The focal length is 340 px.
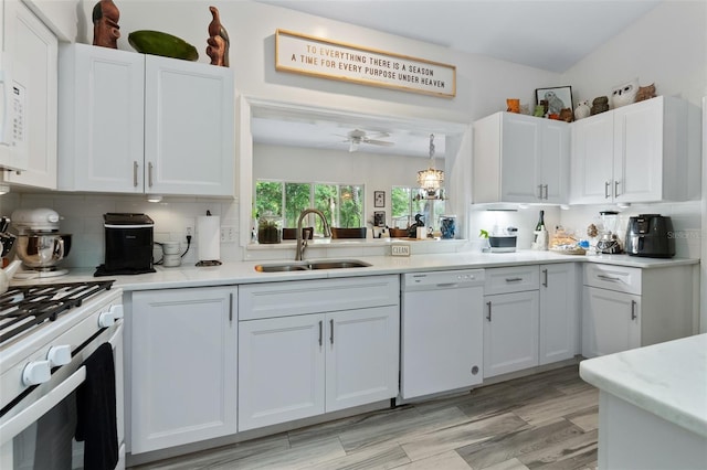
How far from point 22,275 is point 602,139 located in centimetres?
418

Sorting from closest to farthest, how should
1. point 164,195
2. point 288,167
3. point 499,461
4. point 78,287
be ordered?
point 78,287
point 499,461
point 164,195
point 288,167

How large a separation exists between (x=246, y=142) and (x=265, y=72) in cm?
54

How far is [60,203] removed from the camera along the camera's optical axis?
2.04 m

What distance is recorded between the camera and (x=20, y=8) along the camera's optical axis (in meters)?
1.40

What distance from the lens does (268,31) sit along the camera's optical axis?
2457 millimetres

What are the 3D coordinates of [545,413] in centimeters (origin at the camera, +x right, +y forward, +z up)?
(122, 218, -114)

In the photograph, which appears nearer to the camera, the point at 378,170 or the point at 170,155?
the point at 170,155

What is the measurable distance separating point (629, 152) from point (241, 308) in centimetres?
319

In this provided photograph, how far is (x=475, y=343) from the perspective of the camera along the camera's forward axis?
93.2 inches

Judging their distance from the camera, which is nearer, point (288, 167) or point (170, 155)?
point (170, 155)

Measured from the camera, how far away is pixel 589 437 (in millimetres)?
1927

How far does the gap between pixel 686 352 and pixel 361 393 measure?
1653 millimetres

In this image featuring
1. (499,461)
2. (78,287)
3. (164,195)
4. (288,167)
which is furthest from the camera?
(288,167)

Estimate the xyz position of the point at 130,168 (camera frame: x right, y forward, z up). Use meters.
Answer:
(-1.21, 1.86, 0.36)

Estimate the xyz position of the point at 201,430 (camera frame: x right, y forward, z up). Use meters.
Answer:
(-0.78, 1.75, -1.01)

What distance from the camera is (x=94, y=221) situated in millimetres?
2102

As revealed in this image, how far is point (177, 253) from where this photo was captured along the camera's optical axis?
7.05 ft

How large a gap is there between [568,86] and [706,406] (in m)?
3.81

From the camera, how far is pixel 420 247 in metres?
2.99

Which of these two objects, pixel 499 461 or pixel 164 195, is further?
pixel 164 195

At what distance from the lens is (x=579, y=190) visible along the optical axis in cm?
316

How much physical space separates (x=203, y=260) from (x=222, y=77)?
1.13 meters
